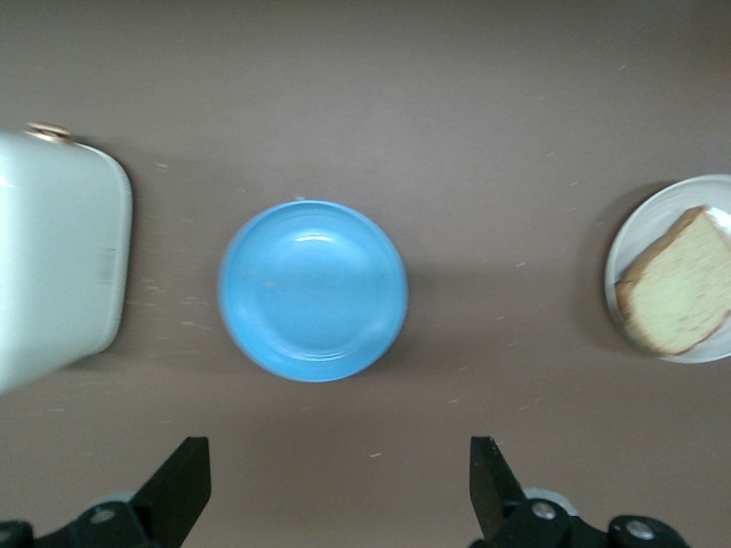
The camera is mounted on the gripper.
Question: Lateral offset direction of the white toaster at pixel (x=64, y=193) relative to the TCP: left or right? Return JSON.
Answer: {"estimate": "left"}

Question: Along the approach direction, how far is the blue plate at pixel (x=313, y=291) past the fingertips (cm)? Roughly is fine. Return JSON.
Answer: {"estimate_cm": 33}

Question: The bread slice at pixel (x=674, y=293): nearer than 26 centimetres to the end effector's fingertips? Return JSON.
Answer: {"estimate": false}

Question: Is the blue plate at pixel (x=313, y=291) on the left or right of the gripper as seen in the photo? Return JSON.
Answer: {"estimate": "left"}

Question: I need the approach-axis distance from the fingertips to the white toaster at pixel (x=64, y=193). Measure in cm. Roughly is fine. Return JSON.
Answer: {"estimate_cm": 23}

